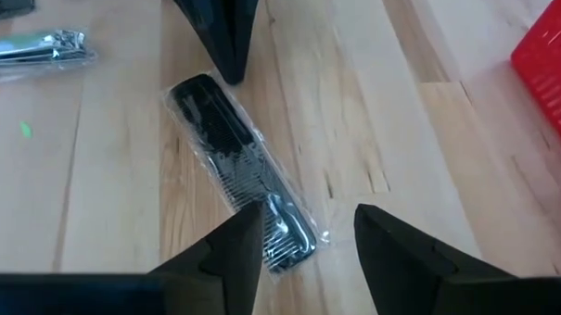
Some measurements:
pixel x=529, y=143 range from camera (centimetres)	21.0
distance from camera to the black comb @ x=239, y=170 (centimetres)	17.1
distance the nail clipper packet @ x=31, y=47 to the black comb @ x=239, y=170 (centimetres)	13.9
